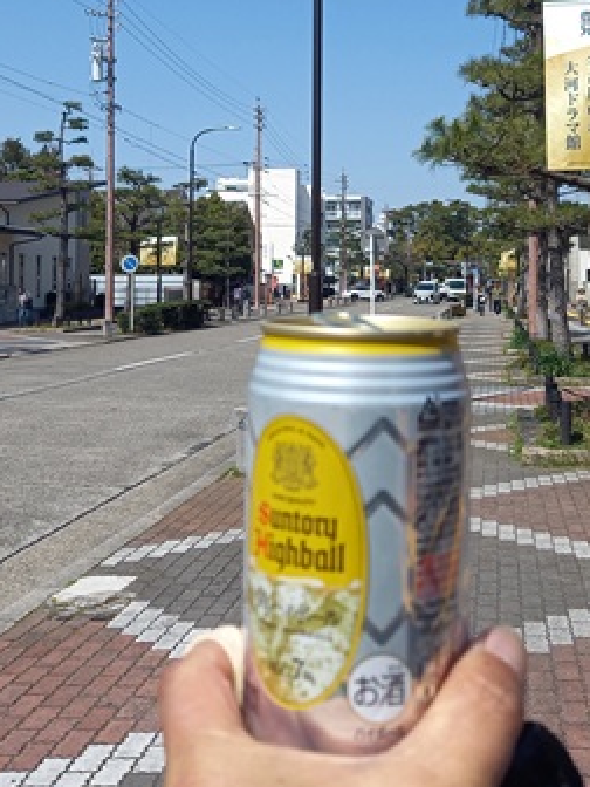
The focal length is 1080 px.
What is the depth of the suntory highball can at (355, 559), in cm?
32.2
